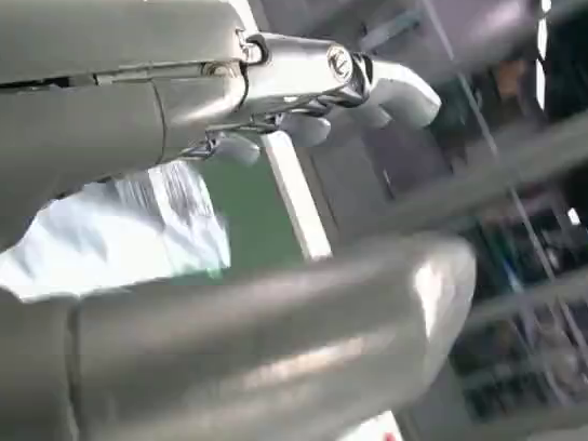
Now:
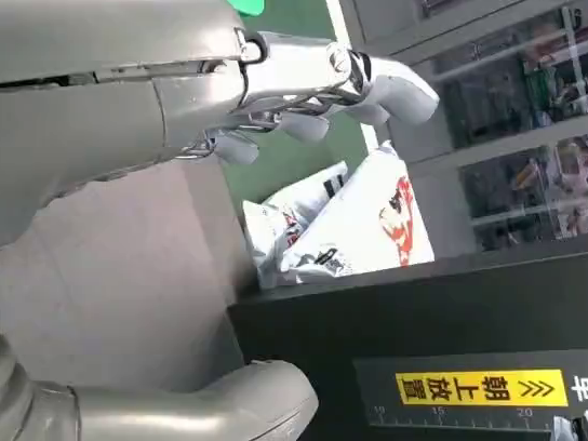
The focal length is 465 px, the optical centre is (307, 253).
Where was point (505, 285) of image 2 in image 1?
out of view
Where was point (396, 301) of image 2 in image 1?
out of view
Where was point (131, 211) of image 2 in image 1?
out of view
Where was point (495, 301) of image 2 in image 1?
out of view
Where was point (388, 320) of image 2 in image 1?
out of view
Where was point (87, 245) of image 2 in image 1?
out of view
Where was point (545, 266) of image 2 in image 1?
out of view
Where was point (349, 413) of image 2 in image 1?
out of view
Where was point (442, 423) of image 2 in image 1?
out of view
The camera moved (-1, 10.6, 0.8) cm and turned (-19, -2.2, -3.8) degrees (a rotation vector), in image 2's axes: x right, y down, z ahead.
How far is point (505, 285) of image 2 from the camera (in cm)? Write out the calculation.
Same point in image 1: out of view, so can't triangulate
Depth ≈ 24.0 cm
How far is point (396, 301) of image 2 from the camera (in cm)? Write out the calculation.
Same point in image 1: out of view, so can't triangulate
Depth ≈ 27.4 cm
